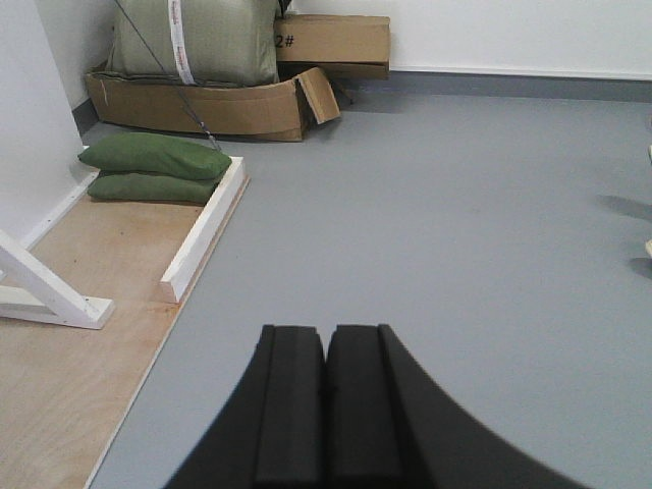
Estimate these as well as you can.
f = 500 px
Operator: Can you tell how far the point at (417, 59) is from the camera, in cm? Answer in JSON.
Robot: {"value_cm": 235}
Operator: How far does the camera sit from the point at (637, 48), in cm? Answer in JSON.
Robot: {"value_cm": 216}
Operator: Which is closer to where the photo was taken from, the point at (613, 382) or the point at (448, 49)? Answer in JSON.
Robot: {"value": "point at (613, 382)"}
Operator: quick check: the point at (521, 437) or the point at (205, 105) closer to cam? Answer in JSON.
Robot: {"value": "point at (521, 437)"}
